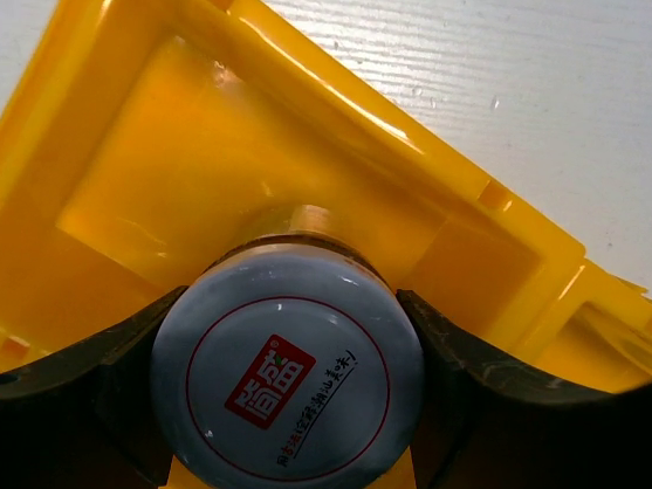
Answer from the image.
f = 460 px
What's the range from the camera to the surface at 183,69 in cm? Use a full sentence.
The z-distance from the camera to the surface at 183,69 is 18.4 cm.
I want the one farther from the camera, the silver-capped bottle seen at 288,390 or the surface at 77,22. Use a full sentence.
Of the silver-capped bottle seen at 288,390 and the surface at 77,22, the camera is farther from the surface at 77,22.
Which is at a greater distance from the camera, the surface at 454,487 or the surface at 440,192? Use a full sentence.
When the surface at 454,487 and the surface at 440,192 are compared by camera distance, the farther is the surface at 440,192.
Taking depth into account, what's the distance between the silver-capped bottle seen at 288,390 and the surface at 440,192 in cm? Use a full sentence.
A straight line from the silver-capped bottle seen at 288,390 to the surface at 440,192 would be 8.1 cm long.
